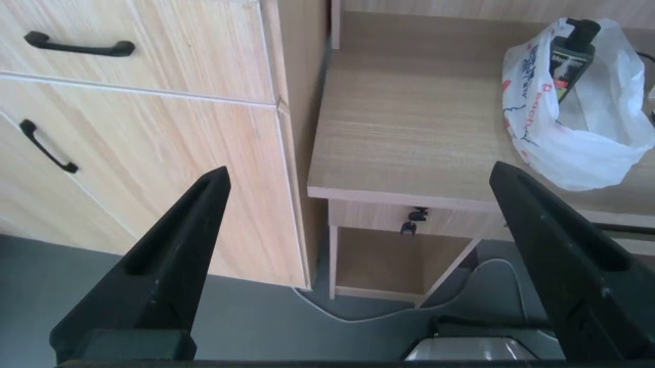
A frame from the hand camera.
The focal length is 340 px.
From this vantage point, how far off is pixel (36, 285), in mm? 1180 mm
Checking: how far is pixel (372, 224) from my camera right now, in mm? 589 mm
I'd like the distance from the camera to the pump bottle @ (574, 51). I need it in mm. 517 mm
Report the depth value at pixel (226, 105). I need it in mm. 438 mm
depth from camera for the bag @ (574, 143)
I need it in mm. 433 mm
